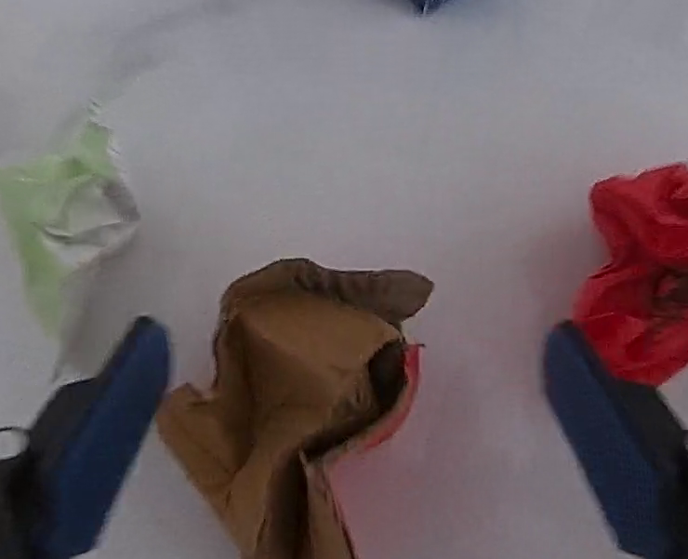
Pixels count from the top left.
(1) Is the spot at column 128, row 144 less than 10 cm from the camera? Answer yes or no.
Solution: no
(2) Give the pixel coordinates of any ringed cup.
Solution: I can't spot any ringed cup.
